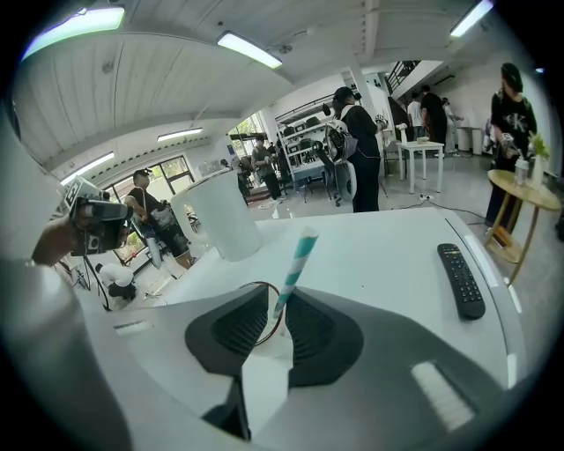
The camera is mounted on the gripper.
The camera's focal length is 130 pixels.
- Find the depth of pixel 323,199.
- 245.9 centimetres
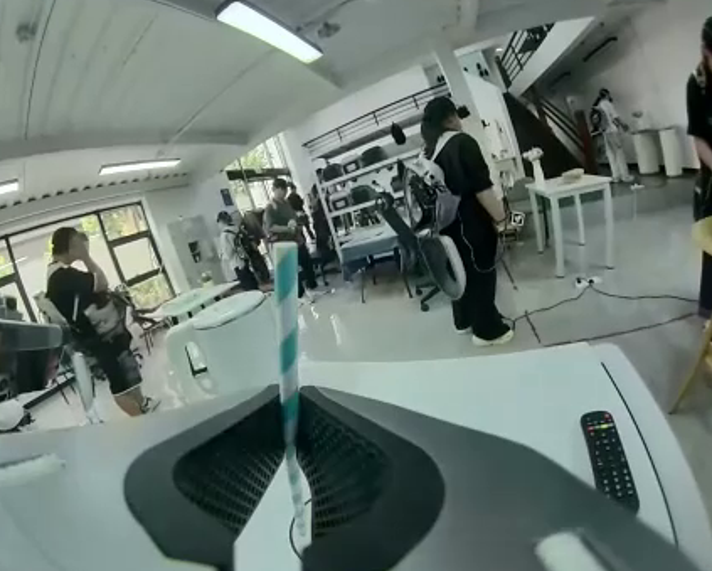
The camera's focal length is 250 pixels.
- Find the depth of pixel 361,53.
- 249.4 centimetres
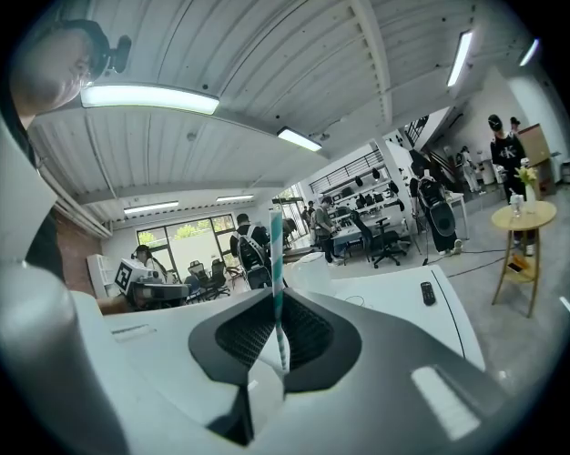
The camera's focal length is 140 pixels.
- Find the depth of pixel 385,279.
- 62.8 centimetres
